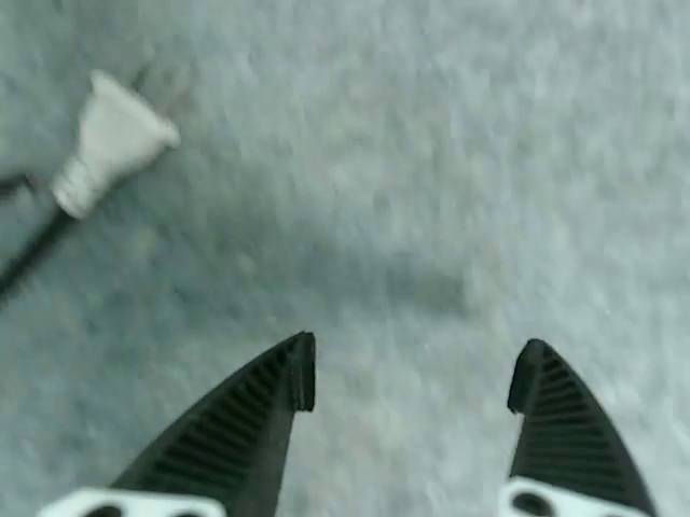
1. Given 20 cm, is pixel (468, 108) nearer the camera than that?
Yes
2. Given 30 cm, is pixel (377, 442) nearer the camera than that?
Yes
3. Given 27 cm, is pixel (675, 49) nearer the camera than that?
Yes
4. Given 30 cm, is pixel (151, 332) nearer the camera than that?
Yes
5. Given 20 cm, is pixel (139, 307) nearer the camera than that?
Yes
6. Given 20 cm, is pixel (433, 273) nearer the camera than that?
Yes
